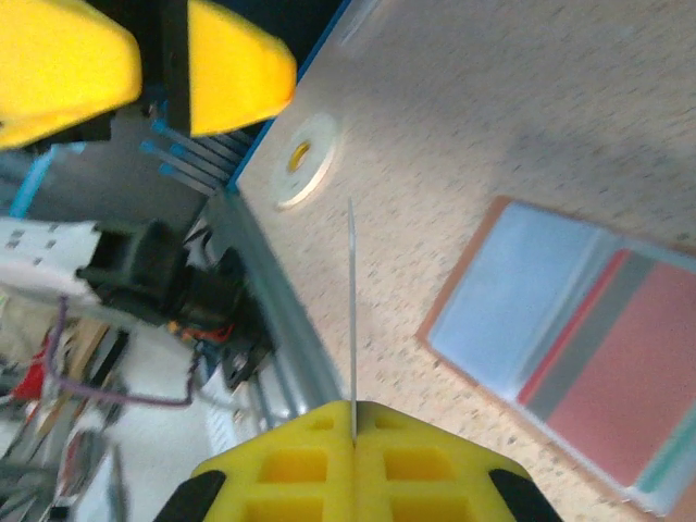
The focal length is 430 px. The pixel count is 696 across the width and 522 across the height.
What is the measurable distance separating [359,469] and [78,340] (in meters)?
0.989

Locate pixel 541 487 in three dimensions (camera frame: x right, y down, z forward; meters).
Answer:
(0.085, 0.099, 0.188)

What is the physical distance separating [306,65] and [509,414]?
0.610 m

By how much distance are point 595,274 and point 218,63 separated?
0.194 meters

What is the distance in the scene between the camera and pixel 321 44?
64.7 centimetres

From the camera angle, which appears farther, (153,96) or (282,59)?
(153,96)

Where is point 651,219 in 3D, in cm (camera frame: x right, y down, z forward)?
(14.1, -2.2, 19.7)

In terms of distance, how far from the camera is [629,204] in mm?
208

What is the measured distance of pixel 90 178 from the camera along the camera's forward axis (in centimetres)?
63.9

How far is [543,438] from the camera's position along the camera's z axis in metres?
0.196

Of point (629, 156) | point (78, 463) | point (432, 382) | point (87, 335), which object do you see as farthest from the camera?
point (87, 335)

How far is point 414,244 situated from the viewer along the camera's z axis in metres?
0.310

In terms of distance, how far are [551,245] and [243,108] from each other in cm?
16.6

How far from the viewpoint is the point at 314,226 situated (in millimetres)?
428

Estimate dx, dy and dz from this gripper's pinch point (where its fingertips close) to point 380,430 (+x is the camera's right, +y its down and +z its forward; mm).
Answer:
(4, -5, -17)

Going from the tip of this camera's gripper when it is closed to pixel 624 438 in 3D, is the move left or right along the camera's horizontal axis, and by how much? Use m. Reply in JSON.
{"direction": "right", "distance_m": 0.106}

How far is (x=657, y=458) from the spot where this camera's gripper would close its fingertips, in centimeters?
13.5

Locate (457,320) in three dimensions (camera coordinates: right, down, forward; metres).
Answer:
(0.061, 0.031, 0.243)

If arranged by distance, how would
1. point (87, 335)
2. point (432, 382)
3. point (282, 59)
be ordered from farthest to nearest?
point (87, 335) > point (432, 382) > point (282, 59)

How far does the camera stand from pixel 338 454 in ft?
0.221

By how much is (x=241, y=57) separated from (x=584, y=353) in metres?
0.194

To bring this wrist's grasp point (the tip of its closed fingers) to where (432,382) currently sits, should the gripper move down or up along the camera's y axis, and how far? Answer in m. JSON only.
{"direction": "down", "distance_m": 0.035}

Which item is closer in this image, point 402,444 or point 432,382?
point 402,444

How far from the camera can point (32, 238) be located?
1.235ft

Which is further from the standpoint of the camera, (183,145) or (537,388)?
(183,145)

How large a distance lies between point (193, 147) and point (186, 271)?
0.338 metres

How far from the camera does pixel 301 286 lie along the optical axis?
0.402 meters
